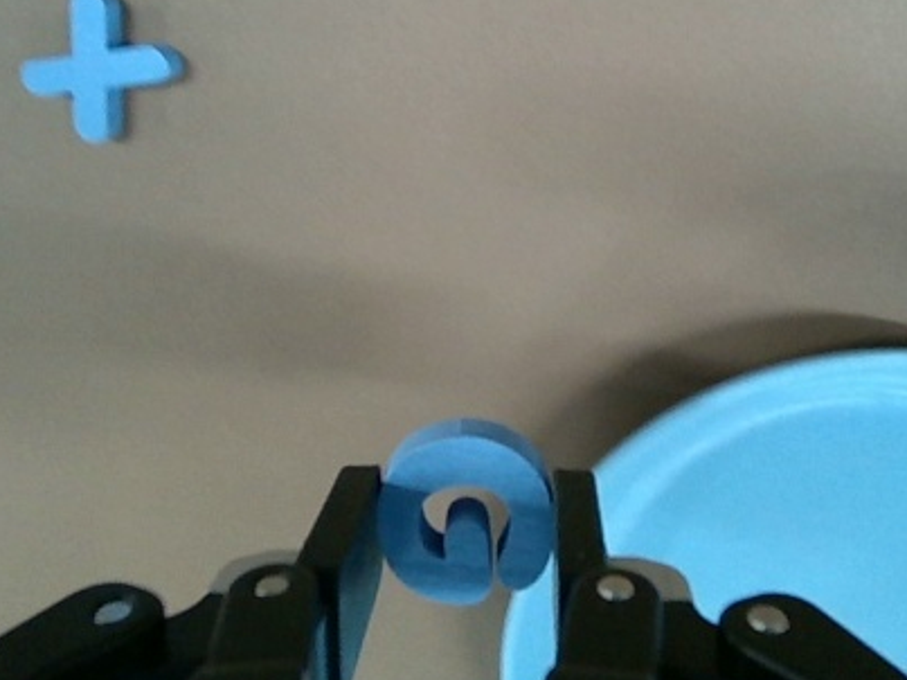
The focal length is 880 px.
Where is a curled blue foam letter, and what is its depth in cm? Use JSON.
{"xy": [451, 564], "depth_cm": 15.2}
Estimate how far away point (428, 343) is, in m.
0.242
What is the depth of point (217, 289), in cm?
24.0
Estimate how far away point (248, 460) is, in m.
0.255
